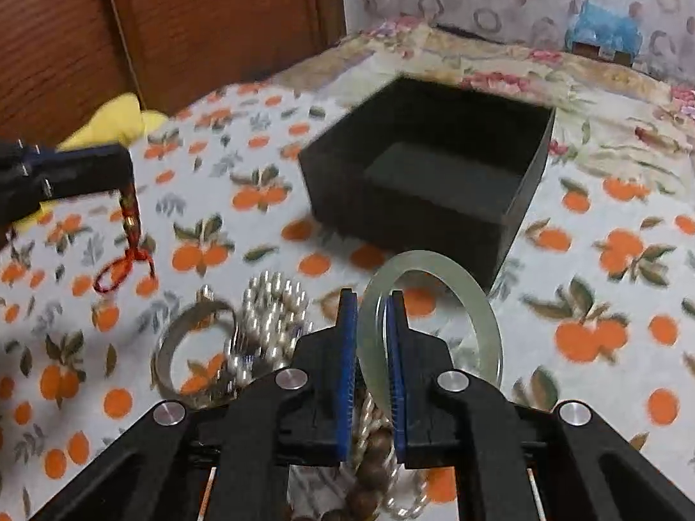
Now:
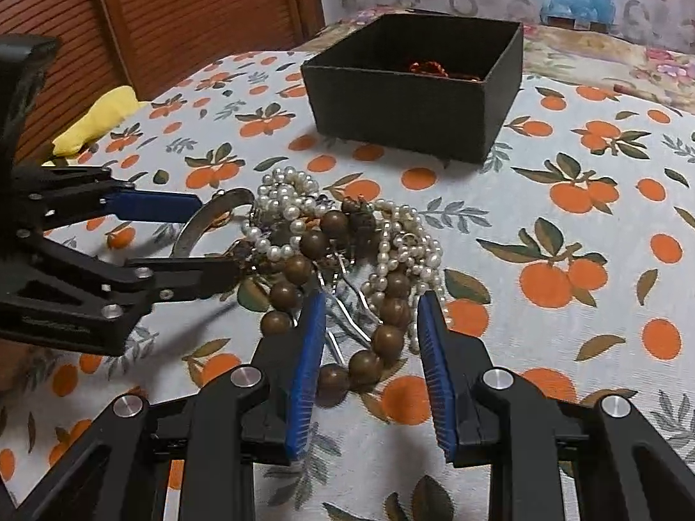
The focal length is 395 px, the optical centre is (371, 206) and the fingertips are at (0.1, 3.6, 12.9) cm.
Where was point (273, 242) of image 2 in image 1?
[255, 374]
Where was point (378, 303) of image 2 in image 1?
[357, 463]
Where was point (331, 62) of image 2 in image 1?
[332, 147]
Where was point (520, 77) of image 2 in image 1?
[544, 164]
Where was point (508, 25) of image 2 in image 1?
[538, 111]
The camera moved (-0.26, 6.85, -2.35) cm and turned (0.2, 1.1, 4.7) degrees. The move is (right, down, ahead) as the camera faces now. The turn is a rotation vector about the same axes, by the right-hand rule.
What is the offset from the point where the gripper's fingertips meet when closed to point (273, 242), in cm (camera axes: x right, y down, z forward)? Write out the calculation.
Same point in image 1: (255, 374)
Lens distortion: too large to triangulate
Depth ≈ 19.4 cm
Right of the camera = (x - centre x) × depth / focal length = (273 - 371) × 19.4 / 395 = -4.8 cm
Down from the camera = (y - centre y) × depth / focal length = (242 - 206) × 19.4 / 395 = 1.8 cm
From the fingertips = (right, down, depth) - fingertips = (-4.8, 1.8, 19.4) - (0.1, 3.6, 12.9) = (-4.9, -1.8, 6.5) cm
Would closing now pinch that exact spot? no
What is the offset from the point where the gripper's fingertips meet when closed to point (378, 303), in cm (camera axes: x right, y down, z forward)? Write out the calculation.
Same point in image 1: (357, 463)
Lens distortion: too large to triangulate
Depth ≈ 16.5 cm
Right of the camera = (x - centre x) × depth / focal length = (378 - 371) × 16.5 / 395 = 0.3 cm
Down from the camera = (y - centre y) × depth / focal length = (303 - 206) × 16.5 / 395 = 4.1 cm
From the fingertips = (right, down, depth) - fingertips = (0.3, 4.1, 16.5) - (0.1, 3.6, 12.9) = (0.2, 0.5, 3.6) cm
Would closing now pinch that exact spot? no
